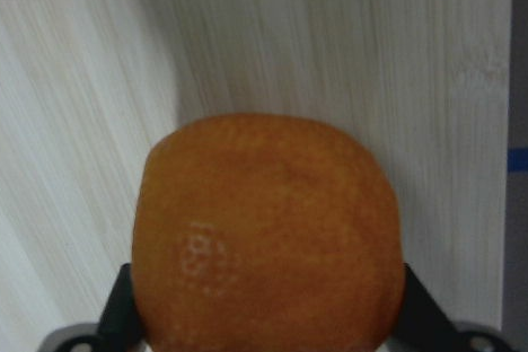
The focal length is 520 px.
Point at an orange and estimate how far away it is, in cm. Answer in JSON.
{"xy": [269, 261], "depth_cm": 11.2}
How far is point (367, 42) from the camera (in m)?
0.153
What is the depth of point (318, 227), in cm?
11.5
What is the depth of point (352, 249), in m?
0.117
